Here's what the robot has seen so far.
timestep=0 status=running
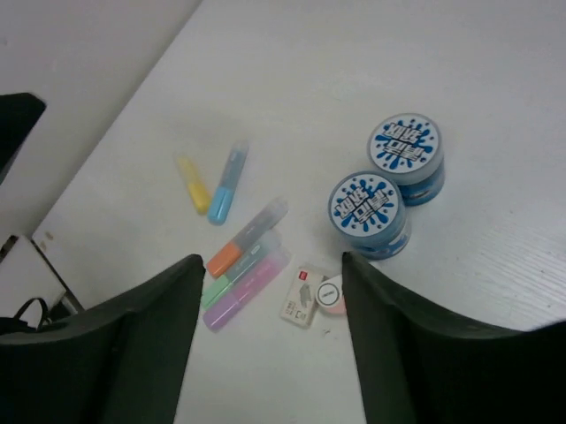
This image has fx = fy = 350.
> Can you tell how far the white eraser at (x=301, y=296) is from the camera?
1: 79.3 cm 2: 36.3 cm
2
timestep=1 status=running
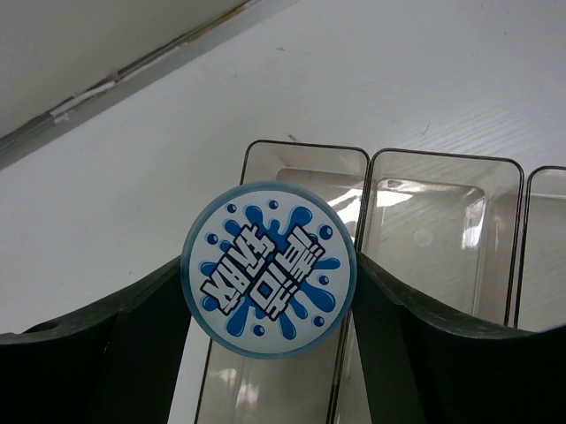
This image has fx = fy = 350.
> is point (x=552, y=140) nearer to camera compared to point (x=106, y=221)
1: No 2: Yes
2
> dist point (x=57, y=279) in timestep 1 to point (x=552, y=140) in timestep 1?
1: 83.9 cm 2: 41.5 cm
2
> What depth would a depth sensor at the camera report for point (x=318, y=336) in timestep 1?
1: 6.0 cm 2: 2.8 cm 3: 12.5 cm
3
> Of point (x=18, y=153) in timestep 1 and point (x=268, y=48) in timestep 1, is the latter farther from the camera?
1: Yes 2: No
2
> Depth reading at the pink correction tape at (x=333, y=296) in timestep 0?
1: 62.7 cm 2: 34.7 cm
2
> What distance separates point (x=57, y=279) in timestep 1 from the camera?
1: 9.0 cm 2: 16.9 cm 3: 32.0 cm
3
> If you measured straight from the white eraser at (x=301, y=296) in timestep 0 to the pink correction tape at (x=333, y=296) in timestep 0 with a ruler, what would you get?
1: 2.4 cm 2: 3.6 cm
2
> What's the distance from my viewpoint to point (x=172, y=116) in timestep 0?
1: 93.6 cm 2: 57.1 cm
2
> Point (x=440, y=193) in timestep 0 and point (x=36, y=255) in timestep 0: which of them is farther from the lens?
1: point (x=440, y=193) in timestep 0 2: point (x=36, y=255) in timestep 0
2
